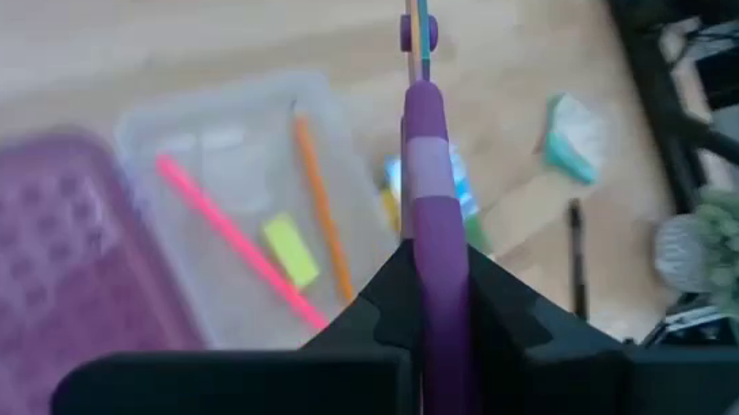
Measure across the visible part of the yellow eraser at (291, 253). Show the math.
Actual size ~ 4.9 cm
Endpoints: (273, 219), (308, 283)
Apparent size = sqrt((308 - 273)**2 + (283 - 219)**2) = 73 px
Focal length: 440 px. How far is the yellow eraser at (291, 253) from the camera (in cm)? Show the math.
Depth = focal length * actual size / apparent size = 440 * 4.9 / 73 = 29.5 cm
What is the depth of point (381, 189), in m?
0.346
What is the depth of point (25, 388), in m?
0.219
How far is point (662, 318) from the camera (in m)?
0.536
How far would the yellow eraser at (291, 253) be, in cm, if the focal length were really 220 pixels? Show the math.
Depth = focal length * actual size / apparent size = 220 * 4.9 / 73 = 14.8 cm
